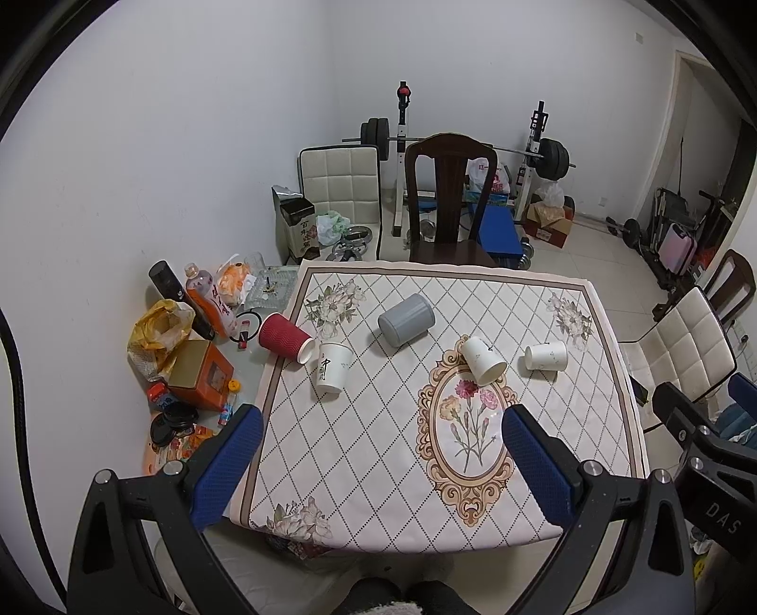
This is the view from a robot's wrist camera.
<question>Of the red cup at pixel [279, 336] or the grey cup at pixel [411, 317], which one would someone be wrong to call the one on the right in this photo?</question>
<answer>the red cup</answer>
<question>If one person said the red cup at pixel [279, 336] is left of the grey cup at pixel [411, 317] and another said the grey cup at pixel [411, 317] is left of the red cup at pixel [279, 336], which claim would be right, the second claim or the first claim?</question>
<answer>the first claim</answer>
